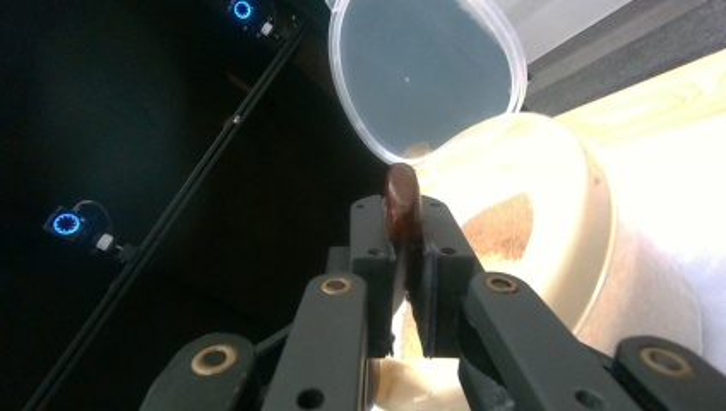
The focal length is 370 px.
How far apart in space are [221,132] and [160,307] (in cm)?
57.6

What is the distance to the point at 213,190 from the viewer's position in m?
1.211

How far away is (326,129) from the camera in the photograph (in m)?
1.445

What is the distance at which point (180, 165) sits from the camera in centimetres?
116.9

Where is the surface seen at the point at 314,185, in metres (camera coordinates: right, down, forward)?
(-0.180, -0.072, 1.398)

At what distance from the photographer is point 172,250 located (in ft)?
3.743

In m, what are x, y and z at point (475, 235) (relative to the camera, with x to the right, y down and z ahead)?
(0.093, 0.025, 0.306)

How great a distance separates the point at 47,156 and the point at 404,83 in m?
1.159

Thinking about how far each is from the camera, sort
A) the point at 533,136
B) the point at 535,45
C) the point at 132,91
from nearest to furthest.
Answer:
the point at 533,136 → the point at 132,91 → the point at 535,45

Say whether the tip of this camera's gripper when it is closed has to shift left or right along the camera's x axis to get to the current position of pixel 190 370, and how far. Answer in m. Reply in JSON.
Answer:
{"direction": "left", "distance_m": 0.034}

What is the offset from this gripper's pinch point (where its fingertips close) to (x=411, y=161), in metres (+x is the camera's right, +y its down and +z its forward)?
(0.031, -0.041, 0.187)

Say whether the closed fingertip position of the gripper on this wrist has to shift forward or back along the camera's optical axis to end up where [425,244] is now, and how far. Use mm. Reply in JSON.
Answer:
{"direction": "back", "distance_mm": 29}

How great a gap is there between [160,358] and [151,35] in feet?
3.261

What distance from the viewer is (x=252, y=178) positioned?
128.0 centimetres

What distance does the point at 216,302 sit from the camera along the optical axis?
3.935ft

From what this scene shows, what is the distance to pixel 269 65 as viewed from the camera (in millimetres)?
1322

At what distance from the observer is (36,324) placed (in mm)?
976

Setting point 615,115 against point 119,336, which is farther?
point 119,336

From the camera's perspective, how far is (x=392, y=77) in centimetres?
26.2

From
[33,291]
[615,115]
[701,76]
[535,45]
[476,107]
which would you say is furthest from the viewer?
[535,45]

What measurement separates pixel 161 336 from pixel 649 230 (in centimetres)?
122.8

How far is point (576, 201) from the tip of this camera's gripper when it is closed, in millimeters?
98

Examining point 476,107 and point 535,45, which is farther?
point 535,45

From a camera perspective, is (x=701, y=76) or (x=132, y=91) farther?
(x=132, y=91)

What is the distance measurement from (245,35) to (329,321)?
145.0 cm

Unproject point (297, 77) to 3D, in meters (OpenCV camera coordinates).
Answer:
(-0.245, -0.477, 1.396)

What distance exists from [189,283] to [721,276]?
1222mm
